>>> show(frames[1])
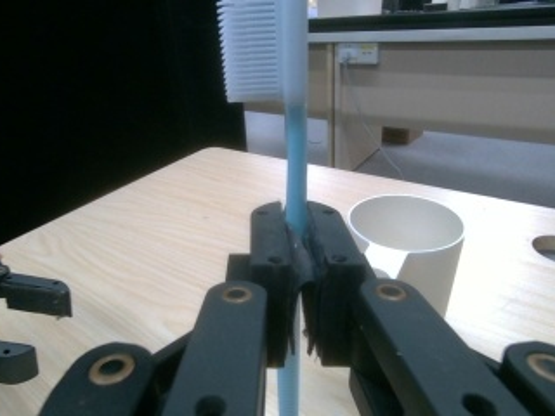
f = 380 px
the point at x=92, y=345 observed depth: 30.1 cm
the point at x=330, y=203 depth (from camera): 47.9 cm
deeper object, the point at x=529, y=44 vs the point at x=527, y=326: The point at x=529, y=44
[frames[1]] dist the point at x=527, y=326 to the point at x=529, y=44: 134.8 cm
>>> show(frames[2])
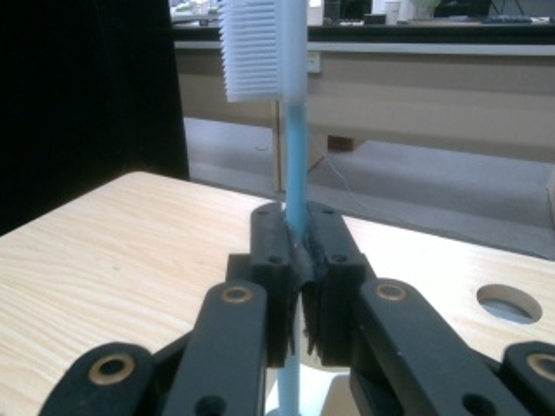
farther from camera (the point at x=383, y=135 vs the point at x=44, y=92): The point at x=383, y=135
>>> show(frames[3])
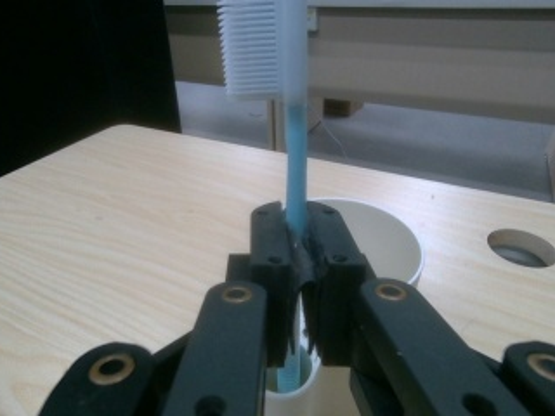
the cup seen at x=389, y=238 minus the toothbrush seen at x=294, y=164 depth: 10.2 cm
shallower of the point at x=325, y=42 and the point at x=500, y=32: The point at x=500, y=32
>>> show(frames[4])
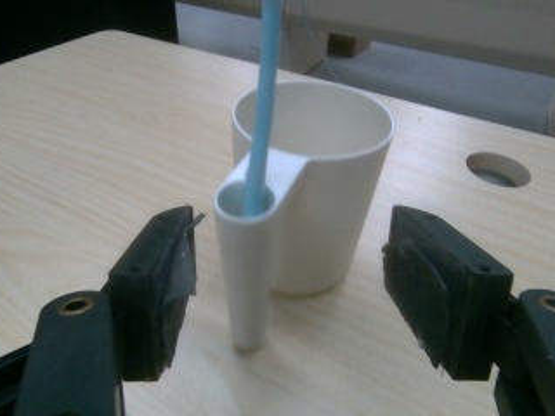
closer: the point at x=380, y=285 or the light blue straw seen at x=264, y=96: The light blue straw seen at x=264, y=96
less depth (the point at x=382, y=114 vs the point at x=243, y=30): The point at x=382, y=114
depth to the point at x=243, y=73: 43.7 cm
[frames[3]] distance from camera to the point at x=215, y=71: 174.3 cm
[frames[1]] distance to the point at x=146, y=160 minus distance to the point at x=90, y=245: 88.1 cm
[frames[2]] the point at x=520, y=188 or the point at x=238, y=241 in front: The point at x=238, y=241
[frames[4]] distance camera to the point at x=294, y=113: 20.8 cm
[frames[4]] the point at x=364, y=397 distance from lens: 17.8 cm
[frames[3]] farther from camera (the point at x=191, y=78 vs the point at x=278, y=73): The point at x=191, y=78
